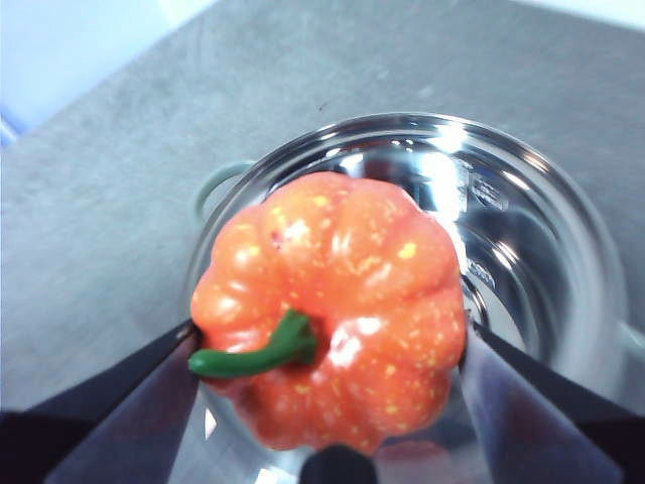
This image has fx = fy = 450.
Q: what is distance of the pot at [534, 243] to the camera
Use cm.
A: I'd say 27.5 cm.
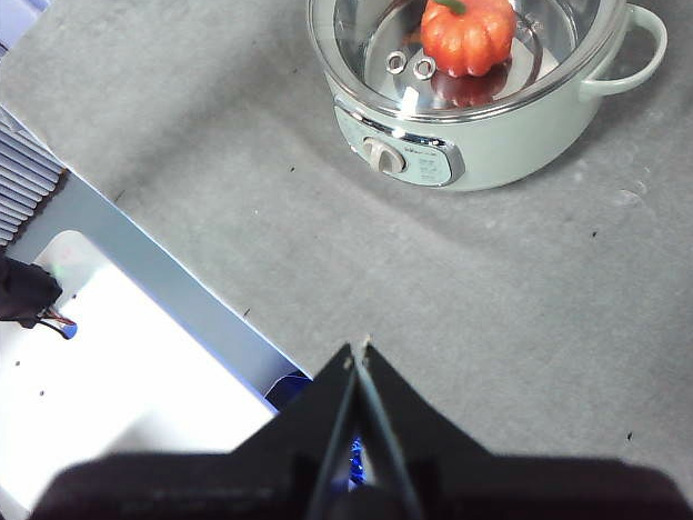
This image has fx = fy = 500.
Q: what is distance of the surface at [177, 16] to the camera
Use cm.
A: I'd say 65.1 cm.
